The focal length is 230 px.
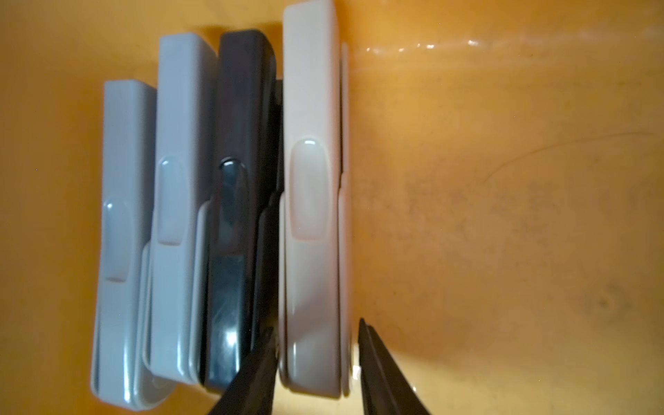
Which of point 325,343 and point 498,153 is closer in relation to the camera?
point 325,343

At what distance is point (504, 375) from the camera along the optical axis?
0.10 meters

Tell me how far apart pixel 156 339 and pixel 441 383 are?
12.8cm

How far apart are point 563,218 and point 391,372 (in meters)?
0.10

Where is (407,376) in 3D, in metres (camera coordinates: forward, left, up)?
(0.111, -0.040, -0.075)

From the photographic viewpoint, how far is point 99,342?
10.3 cm

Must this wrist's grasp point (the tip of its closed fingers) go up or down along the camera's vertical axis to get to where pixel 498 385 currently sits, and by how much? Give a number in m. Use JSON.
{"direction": "down", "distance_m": 0.024}

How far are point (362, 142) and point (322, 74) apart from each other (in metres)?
0.04

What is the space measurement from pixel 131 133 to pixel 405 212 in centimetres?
12.6

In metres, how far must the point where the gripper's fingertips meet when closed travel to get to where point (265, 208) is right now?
0.06

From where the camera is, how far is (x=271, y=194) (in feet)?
0.32

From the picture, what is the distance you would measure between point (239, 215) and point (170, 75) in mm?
63

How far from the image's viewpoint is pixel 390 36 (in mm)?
111

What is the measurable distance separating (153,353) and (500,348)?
0.499 ft

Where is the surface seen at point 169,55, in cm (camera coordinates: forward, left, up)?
(9.8, 6.5, 6.0)

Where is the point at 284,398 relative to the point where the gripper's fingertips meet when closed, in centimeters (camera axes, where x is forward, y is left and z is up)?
(2.5, 2.1, -4.1)

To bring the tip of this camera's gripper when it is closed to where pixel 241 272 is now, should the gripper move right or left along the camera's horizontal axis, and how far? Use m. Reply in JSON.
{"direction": "left", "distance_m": 0.033}

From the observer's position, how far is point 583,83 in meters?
0.10

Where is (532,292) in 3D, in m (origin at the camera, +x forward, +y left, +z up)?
(0.103, -0.093, -0.035)

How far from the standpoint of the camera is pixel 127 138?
0.327 feet

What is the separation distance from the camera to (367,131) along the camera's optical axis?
4.63 inches

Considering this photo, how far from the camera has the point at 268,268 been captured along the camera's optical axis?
96 millimetres

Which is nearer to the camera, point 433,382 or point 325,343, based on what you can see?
point 325,343

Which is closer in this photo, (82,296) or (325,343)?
(325,343)

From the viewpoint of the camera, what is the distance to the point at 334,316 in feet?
0.28
